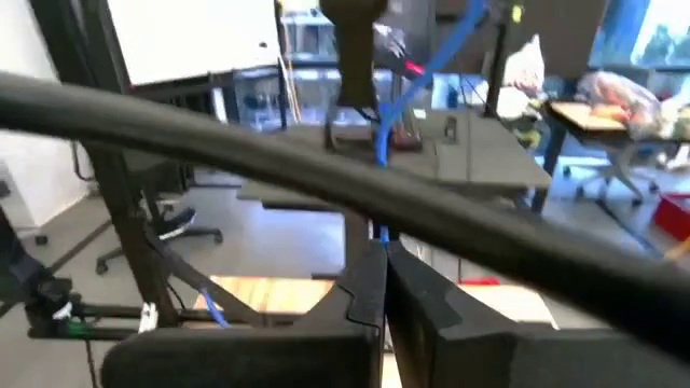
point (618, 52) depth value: 3.0 metres
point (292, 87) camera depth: 3.0 metres
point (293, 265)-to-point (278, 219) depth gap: 0.4 metres
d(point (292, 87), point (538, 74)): 2.0 metres
